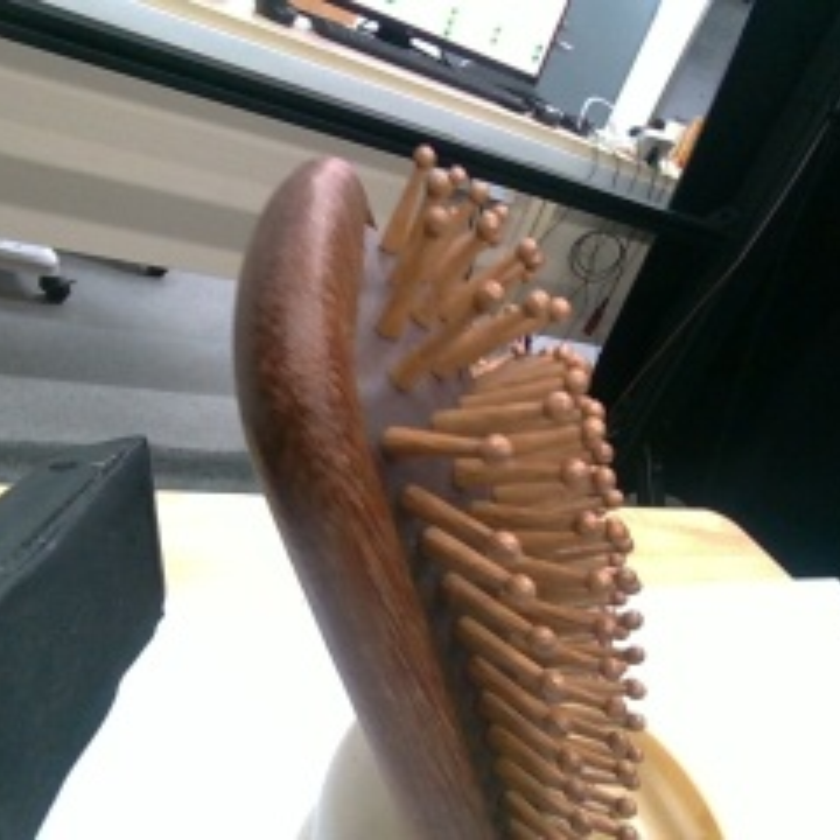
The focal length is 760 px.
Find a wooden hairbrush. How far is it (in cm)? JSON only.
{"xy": [481, 512], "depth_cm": 7.4}
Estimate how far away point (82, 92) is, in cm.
109.3
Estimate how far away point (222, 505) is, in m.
0.37
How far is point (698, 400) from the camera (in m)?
1.42
